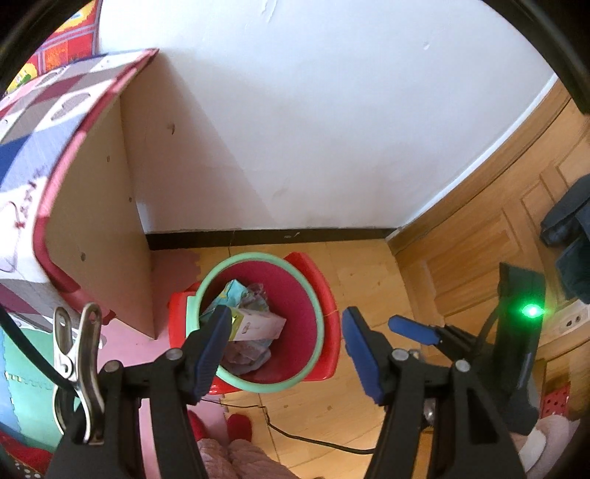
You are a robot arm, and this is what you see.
<question>Given 250 centimeters, is the spot at pixel (425, 202) nearer the camera than that?</question>
<answer>yes</answer>
<question>Given 70 centimeters, is the spot at pixel (387, 300) nearer the camera than that?</question>
<answer>no</answer>
<question>Given 30 centimeters, is the spot at pixel (197, 205) nearer the camera than that?</question>
<answer>no</answer>
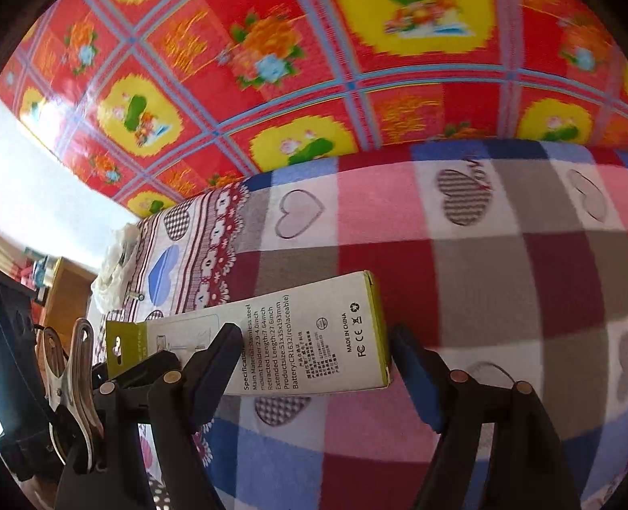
<question>Given 11 centimeters, is the spot at pixel (427, 146) nearer the camera than that?</question>
<answer>no</answer>
<question>Given 50 centimeters, is the spot at pixel (242, 145) nearer the camera than that?</question>
<answer>yes</answer>
<question>Given 10 centimeters, is the spot at pixel (232, 292) nearer the camera than that?</question>
<answer>no</answer>
